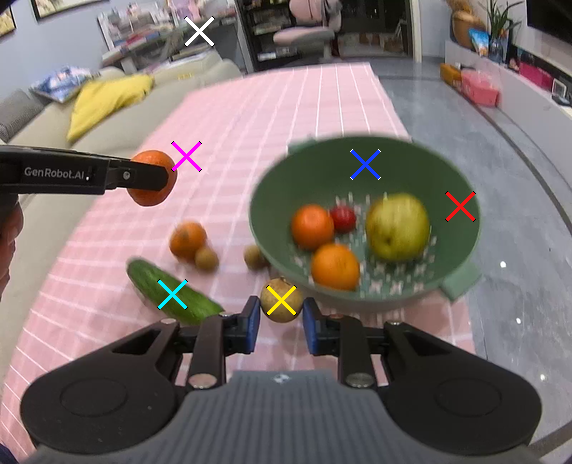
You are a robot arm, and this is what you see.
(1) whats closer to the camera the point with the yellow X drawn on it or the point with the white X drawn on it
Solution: the point with the yellow X drawn on it
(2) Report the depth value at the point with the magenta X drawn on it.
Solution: about 0.493m
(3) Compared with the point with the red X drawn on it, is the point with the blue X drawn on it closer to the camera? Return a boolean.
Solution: false
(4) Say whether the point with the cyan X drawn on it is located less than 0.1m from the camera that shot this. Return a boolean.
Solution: false
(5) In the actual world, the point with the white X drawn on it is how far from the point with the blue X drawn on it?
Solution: about 2.094m
